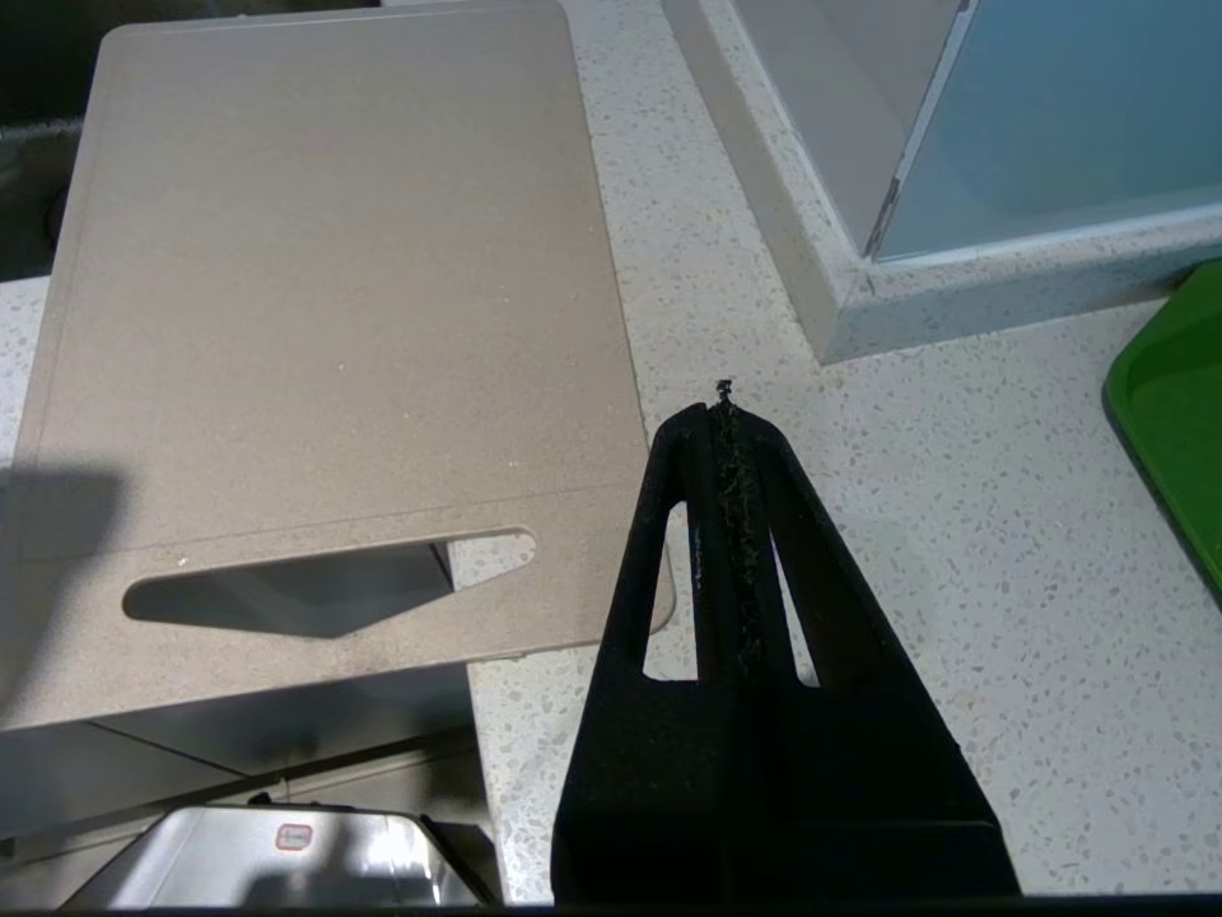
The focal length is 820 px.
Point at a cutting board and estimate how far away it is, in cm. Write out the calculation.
Pixel: (334, 380)
Endpoints: (31, 379), (625, 339)
Span in pixels = √((625 - 31)² + (379 - 339)²) = 595 px
Real span ≈ 25.0 cm
Distance from the camera = focal length · real span / span in pixels = 820 · 25.0 / 595 = 34.5 cm
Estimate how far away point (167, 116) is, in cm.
41.6
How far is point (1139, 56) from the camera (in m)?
0.27
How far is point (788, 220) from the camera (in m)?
0.35
